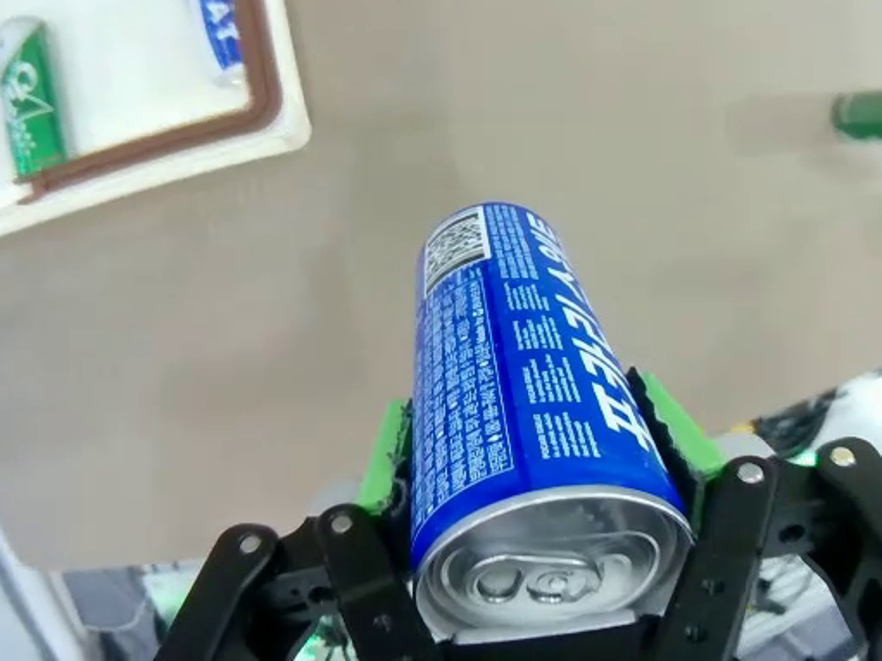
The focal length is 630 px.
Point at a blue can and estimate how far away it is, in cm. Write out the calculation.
Location: (518, 370)
Endpoints: (411, 422), (638, 407)
Size in the image = √((638 − 411)² + (422 − 407)²) = 227 px
Physical size ≈ 4.6 cm
Depth = focal length × physical size / size in the image = 630 × 4.6 / 227 = 12.8 cm
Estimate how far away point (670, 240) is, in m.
0.549
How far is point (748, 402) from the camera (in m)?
0.589
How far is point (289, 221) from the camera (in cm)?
48.3
